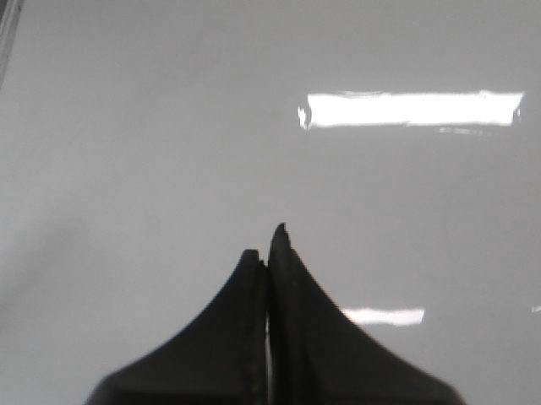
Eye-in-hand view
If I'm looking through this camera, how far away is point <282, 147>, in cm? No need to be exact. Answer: 49
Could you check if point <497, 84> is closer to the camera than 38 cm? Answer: no
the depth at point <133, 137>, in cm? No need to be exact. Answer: 49
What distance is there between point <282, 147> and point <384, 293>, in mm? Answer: 197
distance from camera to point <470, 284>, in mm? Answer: 451
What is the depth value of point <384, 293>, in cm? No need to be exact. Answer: 45
